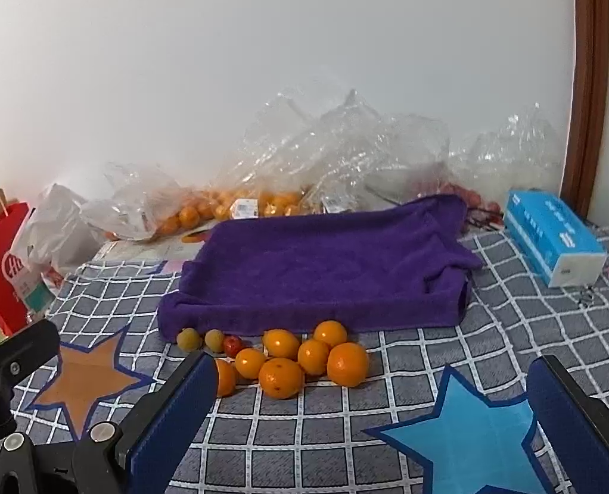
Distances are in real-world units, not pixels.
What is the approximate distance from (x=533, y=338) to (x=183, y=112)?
0.68m

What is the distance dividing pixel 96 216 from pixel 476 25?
2.341ft

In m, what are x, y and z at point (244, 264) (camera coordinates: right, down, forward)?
(-0.087, 0.025, 0.528)

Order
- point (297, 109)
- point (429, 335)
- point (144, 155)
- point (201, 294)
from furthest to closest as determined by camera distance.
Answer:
point (144, 155), point (297, 109), point (201, 294), point (429, 335)

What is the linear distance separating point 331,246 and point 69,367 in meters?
0.41

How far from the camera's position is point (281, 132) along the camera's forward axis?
1.965 feet

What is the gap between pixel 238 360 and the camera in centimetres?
35.4

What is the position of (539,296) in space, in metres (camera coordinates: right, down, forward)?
(0.276, 0.059, 0.368)

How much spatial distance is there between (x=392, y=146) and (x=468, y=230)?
18.1 centimetres

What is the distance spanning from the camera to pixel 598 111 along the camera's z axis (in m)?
0.49

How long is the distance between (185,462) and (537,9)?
838mm

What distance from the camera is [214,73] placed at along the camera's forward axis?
24.07 inches

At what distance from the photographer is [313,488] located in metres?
0.24

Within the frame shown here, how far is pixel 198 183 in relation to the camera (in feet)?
2.40

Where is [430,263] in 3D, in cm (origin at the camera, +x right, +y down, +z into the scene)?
(15.2, 2.1, 42.6)

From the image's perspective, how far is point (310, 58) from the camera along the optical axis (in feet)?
1.91

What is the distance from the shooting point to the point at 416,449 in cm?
25.5

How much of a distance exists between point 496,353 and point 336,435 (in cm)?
17.5

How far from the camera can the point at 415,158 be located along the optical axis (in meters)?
0.48

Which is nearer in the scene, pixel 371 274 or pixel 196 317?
pixel 196 317

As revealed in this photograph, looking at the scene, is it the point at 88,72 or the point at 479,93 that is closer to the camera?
the point at 479,93

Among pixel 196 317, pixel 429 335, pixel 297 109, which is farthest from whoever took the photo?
pixel 297 109

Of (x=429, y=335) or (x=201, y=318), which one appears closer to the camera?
(x=429, y=335)
